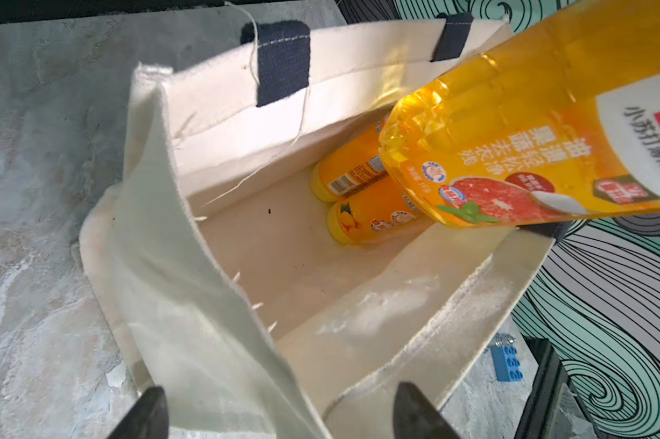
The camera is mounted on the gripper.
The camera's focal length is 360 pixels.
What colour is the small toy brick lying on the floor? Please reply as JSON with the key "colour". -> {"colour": "blue"}
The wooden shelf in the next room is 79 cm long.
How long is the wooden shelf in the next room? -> The wooden shelf in the next room is 79 cm long.
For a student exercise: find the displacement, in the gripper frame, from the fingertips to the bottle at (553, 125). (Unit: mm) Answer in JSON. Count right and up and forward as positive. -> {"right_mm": 126, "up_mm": 38, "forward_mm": 100}
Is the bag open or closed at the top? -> Open
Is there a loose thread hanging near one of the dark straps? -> Yes, there is.
